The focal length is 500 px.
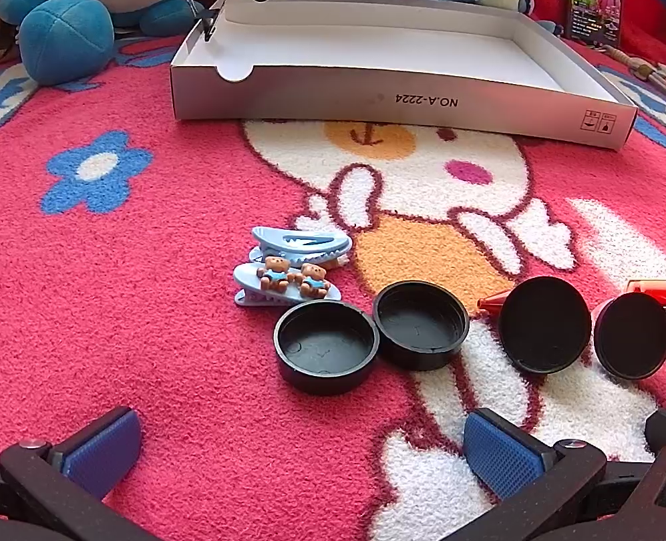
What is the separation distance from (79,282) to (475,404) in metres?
0.155

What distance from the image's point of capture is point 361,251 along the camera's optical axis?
204mm

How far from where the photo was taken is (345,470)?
0.136 metres

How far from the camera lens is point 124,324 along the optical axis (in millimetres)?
168

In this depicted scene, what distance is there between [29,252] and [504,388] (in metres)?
0.200

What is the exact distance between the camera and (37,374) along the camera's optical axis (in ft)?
0.489

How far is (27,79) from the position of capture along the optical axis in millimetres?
333

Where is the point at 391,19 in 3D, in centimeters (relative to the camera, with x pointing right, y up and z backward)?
(5.9, 24.3, -43.7)

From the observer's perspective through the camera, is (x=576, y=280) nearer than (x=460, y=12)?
Yes

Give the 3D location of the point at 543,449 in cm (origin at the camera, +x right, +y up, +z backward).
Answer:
(4.6, -3.8, -9.7)

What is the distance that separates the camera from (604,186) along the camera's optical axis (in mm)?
265

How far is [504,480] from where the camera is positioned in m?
0.112

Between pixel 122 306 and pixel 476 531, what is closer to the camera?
pixel 476 531

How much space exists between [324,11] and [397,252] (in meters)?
0.331

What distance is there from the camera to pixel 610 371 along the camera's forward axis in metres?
0.165

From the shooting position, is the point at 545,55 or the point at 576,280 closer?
the point at 576,280

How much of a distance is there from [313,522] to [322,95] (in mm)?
221

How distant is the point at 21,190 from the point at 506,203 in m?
0.249

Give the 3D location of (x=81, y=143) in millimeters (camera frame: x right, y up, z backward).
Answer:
(-144, 75, -256)

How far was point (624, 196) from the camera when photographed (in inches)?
10.21

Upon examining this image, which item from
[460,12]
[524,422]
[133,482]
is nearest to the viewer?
[133,482]

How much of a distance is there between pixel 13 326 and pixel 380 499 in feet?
0.482

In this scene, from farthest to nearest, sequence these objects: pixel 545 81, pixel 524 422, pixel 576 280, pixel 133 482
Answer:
pixel 545 81 > pixel 576 280 > pixel 524 422 > pixel 133 482
